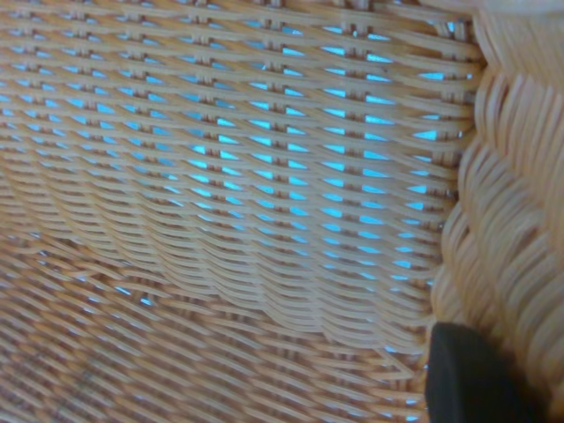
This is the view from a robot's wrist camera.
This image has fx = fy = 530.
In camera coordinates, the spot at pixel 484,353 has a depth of 10.5 cm.
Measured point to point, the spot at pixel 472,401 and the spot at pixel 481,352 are 1.6 cm apart.
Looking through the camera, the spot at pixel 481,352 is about 10.5 cm away.
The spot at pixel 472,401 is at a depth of 9.0 cm.
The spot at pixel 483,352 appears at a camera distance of 10.5 cm.
